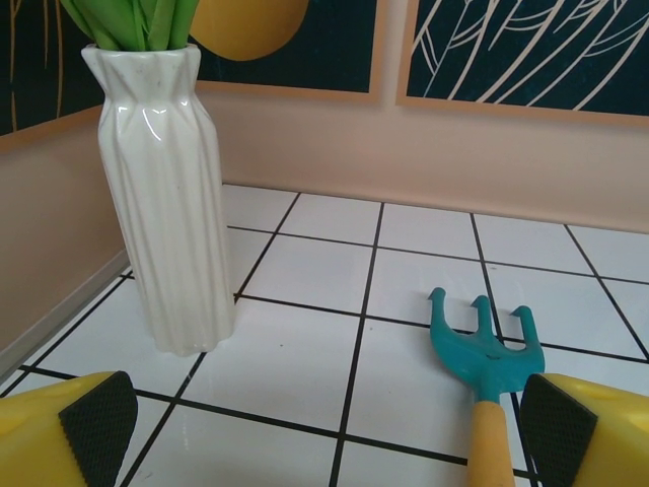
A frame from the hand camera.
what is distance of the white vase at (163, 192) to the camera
approx. 20.0 cm
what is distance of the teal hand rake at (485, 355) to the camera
approx. 24.1 cm
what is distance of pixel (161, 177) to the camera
approx. 19.6 cm
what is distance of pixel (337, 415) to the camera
approx. 23.0 cm
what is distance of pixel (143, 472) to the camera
approx. 19.9 cm
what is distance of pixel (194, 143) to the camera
approx. 19.8 cm
